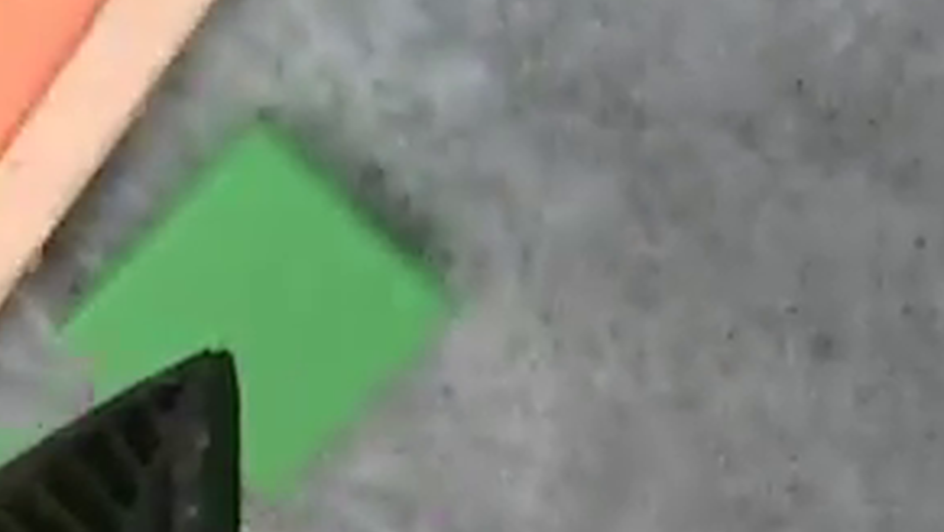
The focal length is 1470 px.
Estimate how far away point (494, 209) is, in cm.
19.9
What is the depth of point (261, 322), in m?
0.189
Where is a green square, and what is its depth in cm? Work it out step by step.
Pixel: (267, 283)
Endpoints: (153, 227), (356, 419)
Apparent size = √((356 − 153)² + (419 − 227)²) = 279 px
Physical size ≈ 3.8 cm
Depth = focal length × physical size / apparent size = 1470 × 3.8 / 279 = 20.0 cm
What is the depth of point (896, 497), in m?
0.221
